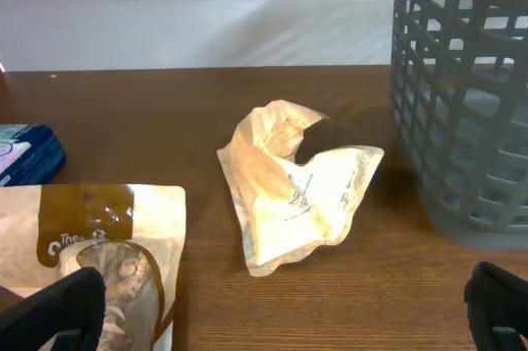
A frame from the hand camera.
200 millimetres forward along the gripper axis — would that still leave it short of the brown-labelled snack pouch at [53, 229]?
nope
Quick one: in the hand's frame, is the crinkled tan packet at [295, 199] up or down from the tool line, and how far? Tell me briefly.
It's 70 millimetres down.
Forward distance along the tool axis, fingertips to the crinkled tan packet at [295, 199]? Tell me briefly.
Roughly 162 millimetres ahead of the tips.
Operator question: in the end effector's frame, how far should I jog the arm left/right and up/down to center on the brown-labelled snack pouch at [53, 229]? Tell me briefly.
It's 183 millimetres left and 77 millimetres down.
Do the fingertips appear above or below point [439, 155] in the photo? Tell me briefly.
The fingertips appear below point [439, 155] in the photo.
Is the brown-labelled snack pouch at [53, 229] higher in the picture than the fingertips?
Yep.
